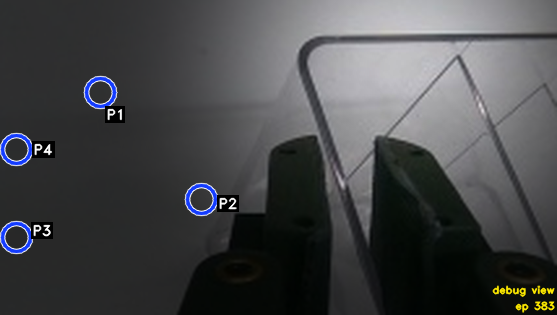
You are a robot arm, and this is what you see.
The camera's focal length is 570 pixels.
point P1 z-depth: 0.21 metres
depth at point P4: 0.19 metres
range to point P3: 0.18 metres
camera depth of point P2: 0.20 metres
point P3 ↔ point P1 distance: 0.06 metres
